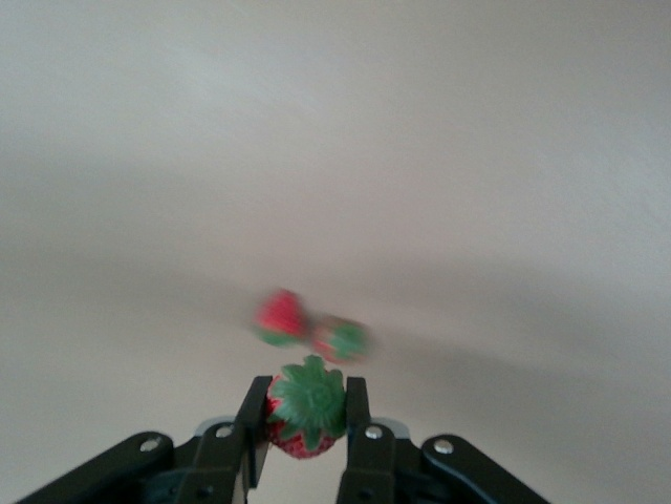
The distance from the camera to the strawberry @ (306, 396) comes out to 5.5 inches.
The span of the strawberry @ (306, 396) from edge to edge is 1.1 inches.
